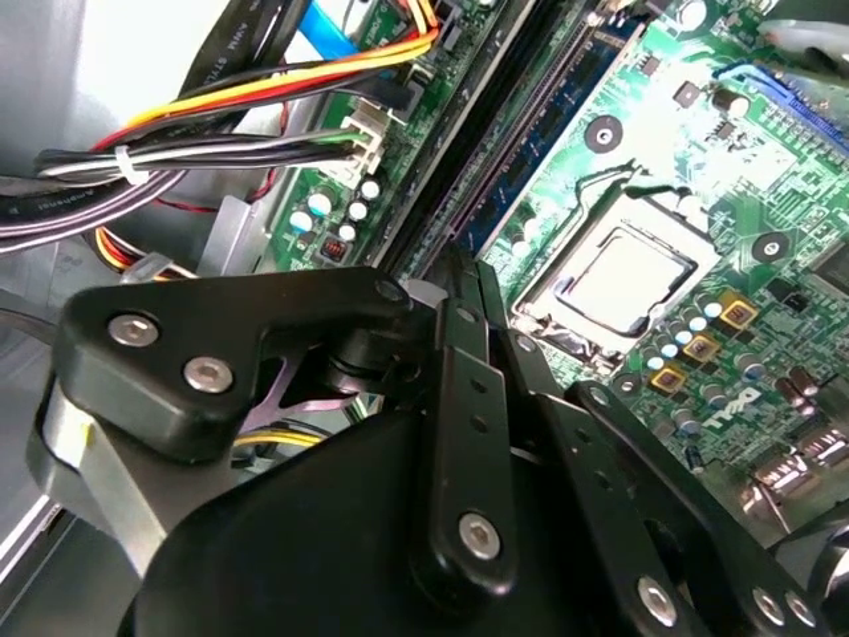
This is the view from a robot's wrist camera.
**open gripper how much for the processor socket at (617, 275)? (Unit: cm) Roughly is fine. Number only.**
7

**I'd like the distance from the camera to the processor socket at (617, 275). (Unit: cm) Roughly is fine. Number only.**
19

